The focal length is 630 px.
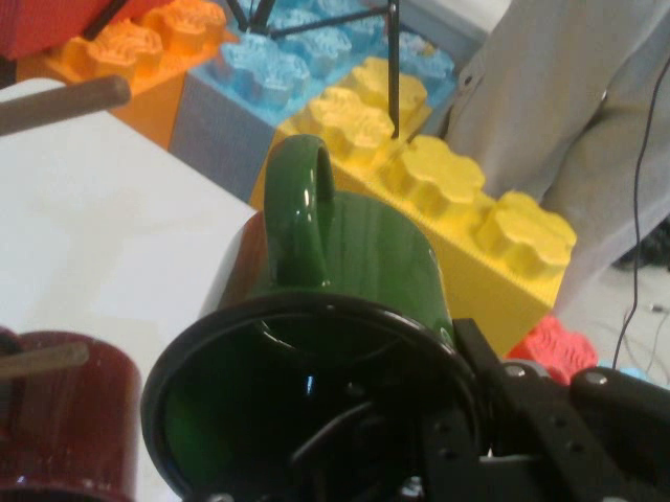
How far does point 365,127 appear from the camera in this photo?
94.7 cm

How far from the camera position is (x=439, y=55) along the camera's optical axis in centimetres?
123.7

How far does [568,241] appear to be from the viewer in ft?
3.029

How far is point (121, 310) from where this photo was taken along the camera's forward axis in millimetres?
490

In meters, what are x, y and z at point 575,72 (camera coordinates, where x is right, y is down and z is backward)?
(0.329, -0.245, -0.882)

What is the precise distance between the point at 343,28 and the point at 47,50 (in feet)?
1.745

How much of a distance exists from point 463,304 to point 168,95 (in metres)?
0.529

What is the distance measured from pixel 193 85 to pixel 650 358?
1537mm

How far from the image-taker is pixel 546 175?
1.041 meters

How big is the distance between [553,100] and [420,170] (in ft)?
0.728

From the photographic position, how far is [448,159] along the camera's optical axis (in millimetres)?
945

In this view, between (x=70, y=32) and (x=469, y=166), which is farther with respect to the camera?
(x=469, y=166)

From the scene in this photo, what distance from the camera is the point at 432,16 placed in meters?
1.309

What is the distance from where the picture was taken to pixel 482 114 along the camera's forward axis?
3.222 ft

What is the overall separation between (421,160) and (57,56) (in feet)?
1.659

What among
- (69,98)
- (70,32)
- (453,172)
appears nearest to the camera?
(69,98)

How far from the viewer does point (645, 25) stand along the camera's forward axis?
2.596 ft

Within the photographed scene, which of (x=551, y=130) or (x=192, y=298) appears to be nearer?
(x=192, y=298)

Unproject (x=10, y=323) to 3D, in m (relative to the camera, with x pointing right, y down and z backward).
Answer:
(-0.229, 0.052, -0.449)

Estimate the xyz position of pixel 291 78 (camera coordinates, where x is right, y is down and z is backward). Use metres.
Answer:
(-0.068, -0.261, -0.965)

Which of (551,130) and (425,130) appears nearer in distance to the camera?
(551,130)

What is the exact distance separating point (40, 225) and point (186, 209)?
0.411 feet

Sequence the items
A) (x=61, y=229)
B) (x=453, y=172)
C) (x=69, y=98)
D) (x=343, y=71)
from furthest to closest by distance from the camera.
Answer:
1. (x=343, y=71)
2. (x=453, y=172)
3. (x=61, y=229)
4. (x=69, y=98)
